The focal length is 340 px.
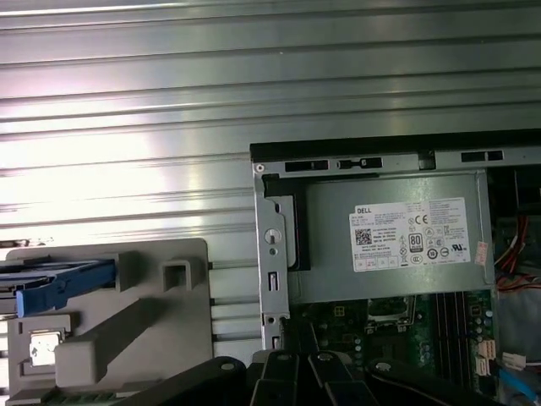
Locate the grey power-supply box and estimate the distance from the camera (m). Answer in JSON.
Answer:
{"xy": [397, 237], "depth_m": 0.216}

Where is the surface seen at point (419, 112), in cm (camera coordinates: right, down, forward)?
(17.2, -11.0, 38.2)

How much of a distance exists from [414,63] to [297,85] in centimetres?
13.9

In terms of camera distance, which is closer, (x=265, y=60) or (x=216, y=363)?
(x=216, y=363)

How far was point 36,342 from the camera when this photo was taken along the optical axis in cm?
34.2

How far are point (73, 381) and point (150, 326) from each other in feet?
0.456

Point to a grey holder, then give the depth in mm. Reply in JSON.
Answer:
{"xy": [151, 338], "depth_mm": 359}

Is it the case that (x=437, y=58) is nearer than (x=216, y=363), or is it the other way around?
(x=216, y=363)

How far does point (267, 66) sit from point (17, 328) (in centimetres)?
38.9

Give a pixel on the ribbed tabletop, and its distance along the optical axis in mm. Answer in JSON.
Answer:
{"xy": [128, 101], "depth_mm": 375}

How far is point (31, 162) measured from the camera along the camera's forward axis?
370 mm

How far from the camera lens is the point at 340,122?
380 mm

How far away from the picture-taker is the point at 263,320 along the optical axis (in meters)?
0.198

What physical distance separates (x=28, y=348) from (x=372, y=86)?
18.57 inches

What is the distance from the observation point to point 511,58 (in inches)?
15.26

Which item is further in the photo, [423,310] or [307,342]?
[423,310]

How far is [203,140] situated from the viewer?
0.375m

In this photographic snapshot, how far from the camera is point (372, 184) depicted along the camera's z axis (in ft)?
0.709

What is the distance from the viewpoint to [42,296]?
0.216 metres

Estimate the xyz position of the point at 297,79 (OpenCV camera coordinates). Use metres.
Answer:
(0.031, -0.145, 0.381)
